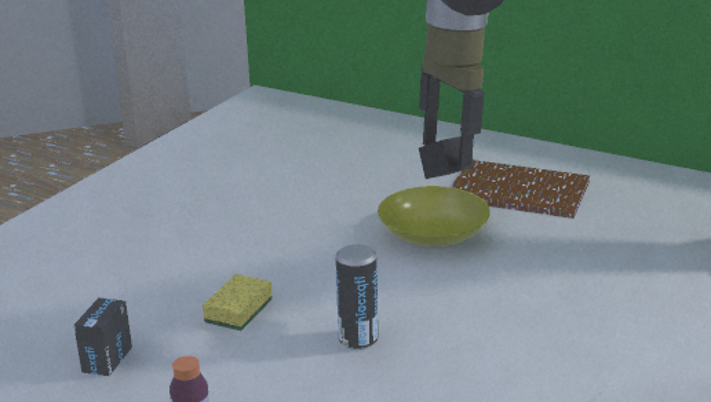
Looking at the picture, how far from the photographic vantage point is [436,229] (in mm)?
1728

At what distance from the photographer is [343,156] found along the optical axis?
1998mm

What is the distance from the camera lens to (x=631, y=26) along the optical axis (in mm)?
1869

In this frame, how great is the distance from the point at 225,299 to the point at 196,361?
0.263 metres

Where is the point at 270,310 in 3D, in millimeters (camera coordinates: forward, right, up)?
(1531, -118, -153)

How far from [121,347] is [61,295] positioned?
8.01 inches

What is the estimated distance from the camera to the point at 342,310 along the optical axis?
1.417 metres

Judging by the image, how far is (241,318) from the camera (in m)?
1.480

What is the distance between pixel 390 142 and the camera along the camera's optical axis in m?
2.050

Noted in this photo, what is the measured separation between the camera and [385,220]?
5.612ft

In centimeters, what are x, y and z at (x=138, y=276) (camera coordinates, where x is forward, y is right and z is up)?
(162.6, -32.0, -11.1)

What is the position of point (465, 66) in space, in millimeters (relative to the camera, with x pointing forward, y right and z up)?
(1308, 132, 161)

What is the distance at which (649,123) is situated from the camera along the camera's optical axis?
1923 mm

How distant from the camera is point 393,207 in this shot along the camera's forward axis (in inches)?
69.03
